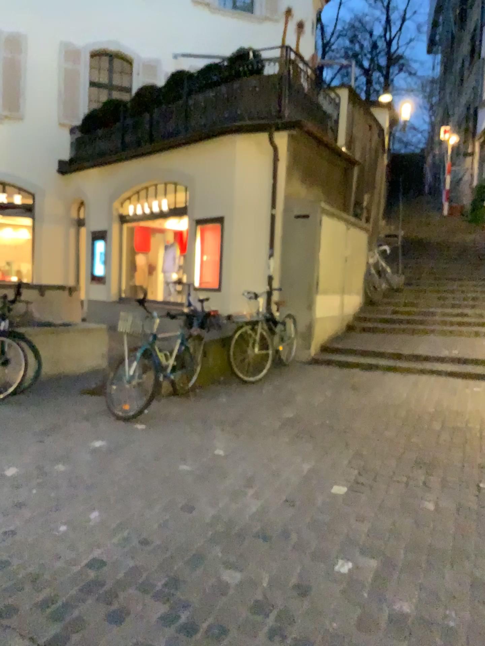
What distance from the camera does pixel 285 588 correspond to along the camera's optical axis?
2.35 m

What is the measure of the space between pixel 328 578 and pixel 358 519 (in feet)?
1.96

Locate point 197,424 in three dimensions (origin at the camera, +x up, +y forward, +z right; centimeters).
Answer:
(-91, 454, -37)

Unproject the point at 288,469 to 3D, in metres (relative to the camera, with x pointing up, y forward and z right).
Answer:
(-1.04, 3.65, 0.31)

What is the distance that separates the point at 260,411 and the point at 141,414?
1.05 meters

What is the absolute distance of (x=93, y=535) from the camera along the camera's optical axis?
2.73m

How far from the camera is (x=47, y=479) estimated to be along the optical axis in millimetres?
3377

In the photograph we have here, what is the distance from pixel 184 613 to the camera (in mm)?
2186

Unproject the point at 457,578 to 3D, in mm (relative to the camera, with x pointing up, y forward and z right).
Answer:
(-1188, 2447, 977)

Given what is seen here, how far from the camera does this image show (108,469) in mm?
3568

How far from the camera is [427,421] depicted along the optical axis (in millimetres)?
4641

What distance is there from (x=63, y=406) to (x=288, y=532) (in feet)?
9.24

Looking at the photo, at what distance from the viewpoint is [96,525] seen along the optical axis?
283 cm

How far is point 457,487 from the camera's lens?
341cm

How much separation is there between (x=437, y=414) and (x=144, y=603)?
133 inches

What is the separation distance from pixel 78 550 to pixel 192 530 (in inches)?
22.5

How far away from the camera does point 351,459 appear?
3840 mm
